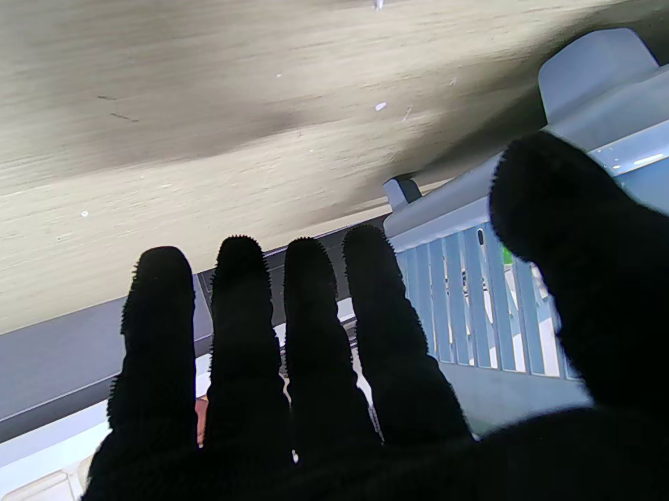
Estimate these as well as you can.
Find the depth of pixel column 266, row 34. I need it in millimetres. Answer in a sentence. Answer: Pixel column 266, row 34 is at a depth of 110 millimetres.
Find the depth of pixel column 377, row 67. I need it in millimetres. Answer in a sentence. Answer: Pixel column 377, row 67 is at a depth of 153 millimetres.
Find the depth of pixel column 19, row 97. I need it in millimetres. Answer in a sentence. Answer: Pixel column 19, row 97 is at a depth of 96 millimetres.
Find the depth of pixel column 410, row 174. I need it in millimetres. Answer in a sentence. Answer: Pixel column 410, row 174 is at a depth of 373 millimetres.
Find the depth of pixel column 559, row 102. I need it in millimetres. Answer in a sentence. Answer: Pixel column 559, row 102 is at a depth of 207 millimetres.
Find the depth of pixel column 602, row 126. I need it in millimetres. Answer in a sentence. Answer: Pixel column 602, row 126 is at a depth of 183 millimetres.
